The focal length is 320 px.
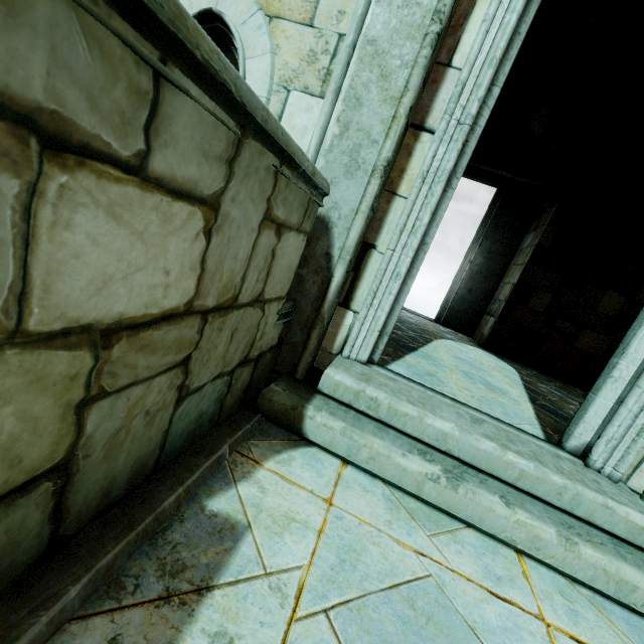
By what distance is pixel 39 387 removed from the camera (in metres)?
0.73

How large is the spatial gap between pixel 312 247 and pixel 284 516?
1.67 m

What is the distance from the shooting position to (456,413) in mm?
2426

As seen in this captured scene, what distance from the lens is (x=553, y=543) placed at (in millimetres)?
1785

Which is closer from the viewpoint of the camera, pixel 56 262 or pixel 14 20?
pixel 14 20

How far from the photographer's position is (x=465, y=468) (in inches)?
82.8

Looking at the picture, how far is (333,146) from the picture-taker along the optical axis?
2.19 m

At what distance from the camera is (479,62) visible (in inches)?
85.7

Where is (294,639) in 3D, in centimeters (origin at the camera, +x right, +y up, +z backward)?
(-9, -107, -108)

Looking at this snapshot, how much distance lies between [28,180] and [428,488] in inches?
85.3

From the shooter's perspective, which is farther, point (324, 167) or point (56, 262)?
point (324, 167)

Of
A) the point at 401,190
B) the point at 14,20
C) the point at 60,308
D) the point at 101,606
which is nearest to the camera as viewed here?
the point at 14,20

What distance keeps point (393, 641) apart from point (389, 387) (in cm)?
142

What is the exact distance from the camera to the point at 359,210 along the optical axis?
217 cm

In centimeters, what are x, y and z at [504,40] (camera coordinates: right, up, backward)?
(121, 187, -214)

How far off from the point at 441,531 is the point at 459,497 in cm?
21

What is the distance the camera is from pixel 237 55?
2.74 metres

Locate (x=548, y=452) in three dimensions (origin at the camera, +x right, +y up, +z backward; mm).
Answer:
(1672, -960, -2373)

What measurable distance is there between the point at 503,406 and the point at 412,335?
2222mm

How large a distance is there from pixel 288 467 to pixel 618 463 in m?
2.34

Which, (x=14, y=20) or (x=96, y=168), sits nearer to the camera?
(x=14, y=20)

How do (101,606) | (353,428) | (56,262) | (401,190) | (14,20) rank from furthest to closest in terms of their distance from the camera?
1. (401,190)
2. (353,428)
3. (101,606)
4. (56,262)
5. (14,20)

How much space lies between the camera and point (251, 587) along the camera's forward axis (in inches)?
46.7
